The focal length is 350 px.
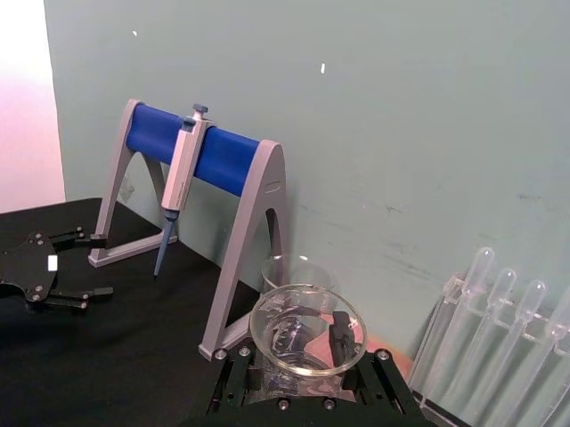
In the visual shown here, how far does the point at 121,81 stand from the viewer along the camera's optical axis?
71.7 centimetres

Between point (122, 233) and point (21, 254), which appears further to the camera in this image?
point (122, 233)

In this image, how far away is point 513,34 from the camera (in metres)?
0.305

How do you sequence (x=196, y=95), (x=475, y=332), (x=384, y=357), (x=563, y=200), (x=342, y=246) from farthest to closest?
(x=196, y=95), (x=342, y=246), (x=475, y=332), (x=563, y=200), (x=384, y=357)

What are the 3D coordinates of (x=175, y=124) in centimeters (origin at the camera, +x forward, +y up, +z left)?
(48.1, 12.2, 14.8)

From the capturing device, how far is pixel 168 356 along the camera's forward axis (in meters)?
0.436

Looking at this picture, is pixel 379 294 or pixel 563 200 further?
pixel 379 294

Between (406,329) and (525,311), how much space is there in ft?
0.460

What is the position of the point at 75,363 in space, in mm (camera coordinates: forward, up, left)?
(404, -174, 241)

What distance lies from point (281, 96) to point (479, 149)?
0.837 feet

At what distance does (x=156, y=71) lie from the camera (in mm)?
637

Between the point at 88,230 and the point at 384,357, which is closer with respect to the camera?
the point at 384,357

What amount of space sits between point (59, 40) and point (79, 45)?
10.9cm

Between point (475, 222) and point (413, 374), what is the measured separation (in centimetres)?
20.4

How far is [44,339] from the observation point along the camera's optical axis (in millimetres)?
427

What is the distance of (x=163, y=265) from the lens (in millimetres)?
618

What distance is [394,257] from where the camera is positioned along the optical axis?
42.6 centimetres

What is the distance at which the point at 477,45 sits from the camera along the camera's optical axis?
1.061 ft

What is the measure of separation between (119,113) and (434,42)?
643 millimetres

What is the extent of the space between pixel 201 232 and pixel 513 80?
52.3 cm

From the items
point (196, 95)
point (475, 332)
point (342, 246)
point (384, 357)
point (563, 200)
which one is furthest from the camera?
point (196, 95)

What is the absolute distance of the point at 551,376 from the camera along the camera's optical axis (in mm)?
344

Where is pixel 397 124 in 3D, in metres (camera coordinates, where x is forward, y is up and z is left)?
(0.387, 0.098, -0.127)
